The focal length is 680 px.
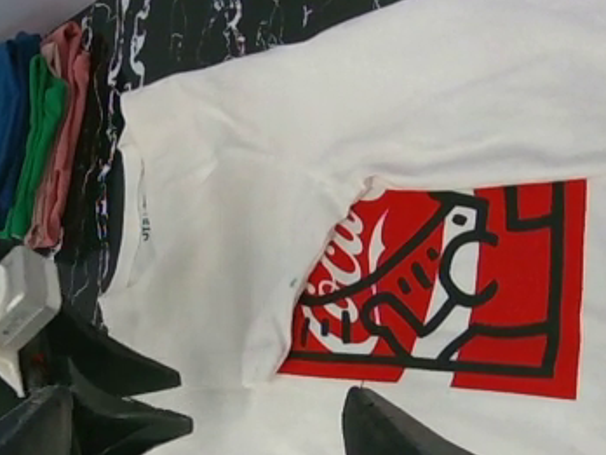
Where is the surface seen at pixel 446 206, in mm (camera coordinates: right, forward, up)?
(84, 421, 11)

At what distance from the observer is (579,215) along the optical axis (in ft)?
1.213

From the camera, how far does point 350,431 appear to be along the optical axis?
140 mm

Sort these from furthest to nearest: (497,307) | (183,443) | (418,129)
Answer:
(183,443)
(418,129)
(497,307)

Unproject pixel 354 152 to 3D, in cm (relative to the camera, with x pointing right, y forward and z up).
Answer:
(3.3, 47.1, 4.9)

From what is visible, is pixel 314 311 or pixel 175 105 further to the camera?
pixel 175 105

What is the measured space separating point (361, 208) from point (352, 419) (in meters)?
0.327

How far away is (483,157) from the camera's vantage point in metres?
0.410

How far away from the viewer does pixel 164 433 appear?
429 millimetres

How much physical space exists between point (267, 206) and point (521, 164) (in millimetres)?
190

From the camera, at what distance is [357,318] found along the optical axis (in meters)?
0.447

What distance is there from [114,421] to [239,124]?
0.844 ft

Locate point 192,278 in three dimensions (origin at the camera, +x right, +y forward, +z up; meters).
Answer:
(-0.092, 0.558, -0.042)

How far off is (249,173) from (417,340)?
194 mm

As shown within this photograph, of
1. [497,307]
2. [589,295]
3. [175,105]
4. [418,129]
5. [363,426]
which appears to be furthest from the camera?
[175,105]

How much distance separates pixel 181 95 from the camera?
600mm

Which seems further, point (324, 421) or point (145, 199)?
point (145, 199)

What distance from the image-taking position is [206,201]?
56.3 centimetres

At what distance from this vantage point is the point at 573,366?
35.5 centimetres

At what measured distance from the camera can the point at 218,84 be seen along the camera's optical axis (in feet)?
1.869

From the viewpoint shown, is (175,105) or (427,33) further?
(175,105)

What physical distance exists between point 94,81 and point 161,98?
0.154 m

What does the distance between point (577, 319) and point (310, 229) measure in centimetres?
18.6
